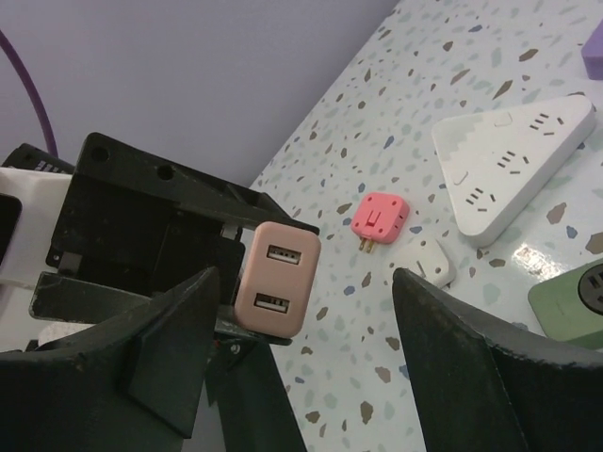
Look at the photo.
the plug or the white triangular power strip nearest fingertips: the plug
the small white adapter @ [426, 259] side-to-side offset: right 11.5 centimetres
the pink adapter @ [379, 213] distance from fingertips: 29.8 centimetres
